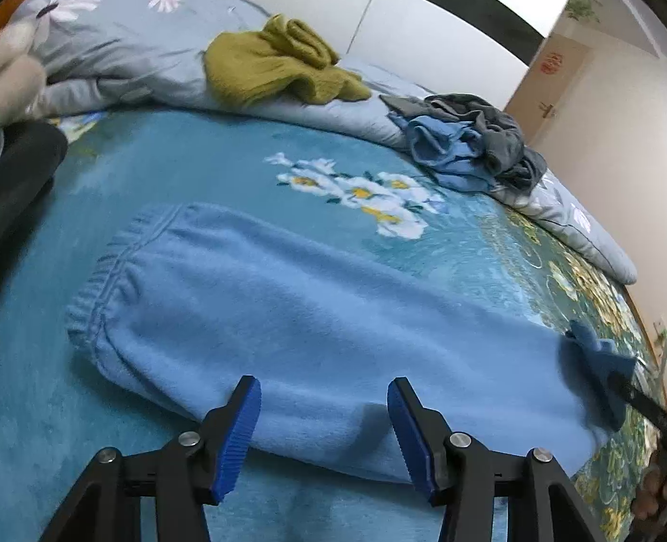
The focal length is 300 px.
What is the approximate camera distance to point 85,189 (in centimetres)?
19.4

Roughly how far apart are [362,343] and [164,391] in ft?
0.324

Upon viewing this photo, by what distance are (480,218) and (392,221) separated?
188 mm

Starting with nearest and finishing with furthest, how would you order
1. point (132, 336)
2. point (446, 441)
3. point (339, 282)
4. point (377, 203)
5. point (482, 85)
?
point (446, 441) → point (132, 336) → point (339, 282) → point (377, 203) → point (482, 85)

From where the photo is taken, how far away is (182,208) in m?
0.163

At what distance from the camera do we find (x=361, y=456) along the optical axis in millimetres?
110

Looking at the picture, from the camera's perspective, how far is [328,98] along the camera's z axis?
1.310 feet

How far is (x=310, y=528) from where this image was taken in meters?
0.102

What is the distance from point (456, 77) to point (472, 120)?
4.474 feet

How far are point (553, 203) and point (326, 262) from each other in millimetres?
614

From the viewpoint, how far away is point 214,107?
0.342 meters

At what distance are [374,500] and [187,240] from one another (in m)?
0.177

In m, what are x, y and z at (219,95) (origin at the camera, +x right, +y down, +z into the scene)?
(-0.147, -0.241, 0.322)

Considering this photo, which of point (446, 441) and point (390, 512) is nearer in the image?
point (446, 441)

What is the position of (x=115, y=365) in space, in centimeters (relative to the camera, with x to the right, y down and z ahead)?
(-9.3, 3.8, 9.5)

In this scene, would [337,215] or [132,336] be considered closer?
[132,336]

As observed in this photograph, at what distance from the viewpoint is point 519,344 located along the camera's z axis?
224mm

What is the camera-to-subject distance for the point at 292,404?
0.383 ft

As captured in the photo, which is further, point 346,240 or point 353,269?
point 346,240

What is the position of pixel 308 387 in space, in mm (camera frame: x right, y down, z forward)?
(-12, 54, 128)

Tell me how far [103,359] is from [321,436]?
0.333 feet

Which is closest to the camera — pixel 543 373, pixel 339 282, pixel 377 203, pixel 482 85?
pixel 339 282

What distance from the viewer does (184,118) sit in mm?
324
